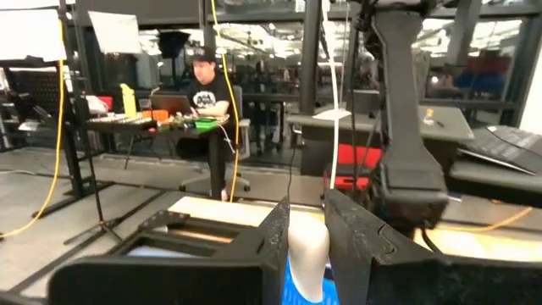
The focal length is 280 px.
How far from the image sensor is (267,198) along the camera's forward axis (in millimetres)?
2396

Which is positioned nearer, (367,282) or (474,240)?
(367,282)

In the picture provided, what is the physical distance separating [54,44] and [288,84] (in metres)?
2.442

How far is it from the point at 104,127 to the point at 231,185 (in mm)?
1041

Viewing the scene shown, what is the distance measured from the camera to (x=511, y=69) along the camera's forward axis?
2.764 m

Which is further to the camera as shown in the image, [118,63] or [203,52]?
[118,63]

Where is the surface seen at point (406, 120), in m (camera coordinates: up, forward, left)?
(0.043, 0.341, -0.167)

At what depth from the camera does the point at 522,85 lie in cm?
264.1

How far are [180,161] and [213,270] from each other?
3.495 meters

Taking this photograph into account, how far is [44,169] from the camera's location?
9.595 ft

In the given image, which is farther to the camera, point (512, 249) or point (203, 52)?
point (203, 52)

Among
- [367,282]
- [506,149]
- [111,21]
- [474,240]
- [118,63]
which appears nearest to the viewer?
[367,282]

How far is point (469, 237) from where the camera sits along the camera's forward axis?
1.503 feet

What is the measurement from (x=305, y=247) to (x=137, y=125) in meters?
1.821

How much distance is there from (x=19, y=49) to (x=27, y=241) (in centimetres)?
207.9

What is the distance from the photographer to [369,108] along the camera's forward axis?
0.777m

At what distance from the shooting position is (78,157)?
236.1 cm

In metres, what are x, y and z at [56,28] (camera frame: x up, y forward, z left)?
(1.260, 2.692, 2.154)

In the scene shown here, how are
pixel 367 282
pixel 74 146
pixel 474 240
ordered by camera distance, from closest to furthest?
pixel 367 282 < pixel 474 240 < pixel 74 146

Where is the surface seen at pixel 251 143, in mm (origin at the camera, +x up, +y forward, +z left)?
(149, 3476, 282)

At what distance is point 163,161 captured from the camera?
333.0 cm

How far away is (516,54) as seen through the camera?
2.709 m

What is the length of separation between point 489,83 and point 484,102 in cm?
19.6
